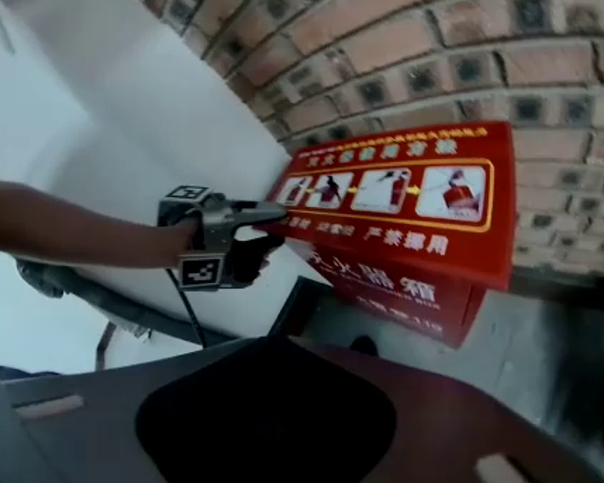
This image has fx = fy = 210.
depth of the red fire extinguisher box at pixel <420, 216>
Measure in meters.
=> 0.205
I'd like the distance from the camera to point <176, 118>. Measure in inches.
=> 12.8
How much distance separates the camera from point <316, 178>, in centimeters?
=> 34.3
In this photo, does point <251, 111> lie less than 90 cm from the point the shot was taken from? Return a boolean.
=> True
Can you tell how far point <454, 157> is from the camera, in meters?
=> 0.202
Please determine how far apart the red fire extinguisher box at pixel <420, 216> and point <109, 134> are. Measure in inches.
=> 21.3
